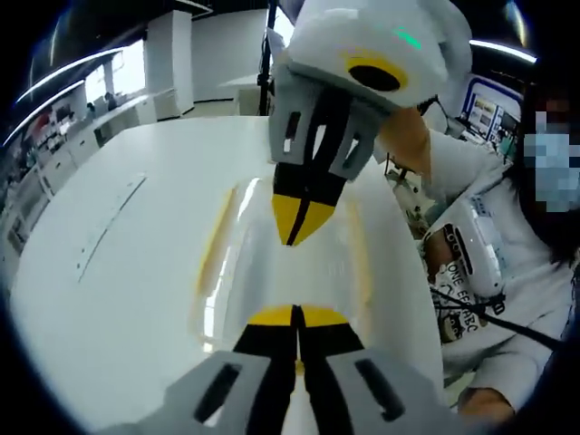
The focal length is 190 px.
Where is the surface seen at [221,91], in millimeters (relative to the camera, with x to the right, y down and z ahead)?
(-1729, -2970, 3597)

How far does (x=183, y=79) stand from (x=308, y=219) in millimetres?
4544

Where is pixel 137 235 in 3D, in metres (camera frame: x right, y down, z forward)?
(-0.261, 0.031, 0.237)

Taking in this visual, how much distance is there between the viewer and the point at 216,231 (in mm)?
264

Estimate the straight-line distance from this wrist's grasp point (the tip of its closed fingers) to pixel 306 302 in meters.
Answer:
0.096

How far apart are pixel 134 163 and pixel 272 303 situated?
536 millimetres

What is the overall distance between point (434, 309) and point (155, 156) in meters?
0.705

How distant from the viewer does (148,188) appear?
12.60 inches

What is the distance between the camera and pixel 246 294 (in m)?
0.205

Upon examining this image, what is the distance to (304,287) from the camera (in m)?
0.219

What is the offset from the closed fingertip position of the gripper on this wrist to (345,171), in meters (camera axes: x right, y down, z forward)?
(0.038, -0.081, 0.001)

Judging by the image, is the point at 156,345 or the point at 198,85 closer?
the point at 156,345

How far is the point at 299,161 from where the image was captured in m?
0.118

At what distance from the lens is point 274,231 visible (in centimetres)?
27.5

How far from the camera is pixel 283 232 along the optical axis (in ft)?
0.478

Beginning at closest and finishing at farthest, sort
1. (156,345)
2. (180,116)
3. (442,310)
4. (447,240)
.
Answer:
(156,345) → (442,310) → (447,240) → (180,116)

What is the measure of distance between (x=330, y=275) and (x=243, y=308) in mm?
115

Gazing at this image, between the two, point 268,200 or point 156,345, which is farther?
point 268,200

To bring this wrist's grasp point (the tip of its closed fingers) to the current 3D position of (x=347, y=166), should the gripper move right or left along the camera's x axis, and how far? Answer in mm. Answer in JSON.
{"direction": "right", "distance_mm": 39}

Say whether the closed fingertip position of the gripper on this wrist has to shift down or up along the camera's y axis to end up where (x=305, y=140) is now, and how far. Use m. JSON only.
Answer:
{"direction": "up", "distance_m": 0.098}

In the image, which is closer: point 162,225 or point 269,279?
point 269,279

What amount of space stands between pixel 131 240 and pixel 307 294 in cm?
28.9

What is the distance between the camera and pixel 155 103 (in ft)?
8.774

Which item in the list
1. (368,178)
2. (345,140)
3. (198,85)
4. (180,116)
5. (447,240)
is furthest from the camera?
(198,85)

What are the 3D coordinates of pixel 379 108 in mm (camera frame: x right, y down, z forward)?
(56, -71, 101)

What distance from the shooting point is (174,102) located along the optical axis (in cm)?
275.6

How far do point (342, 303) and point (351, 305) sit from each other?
12 mm
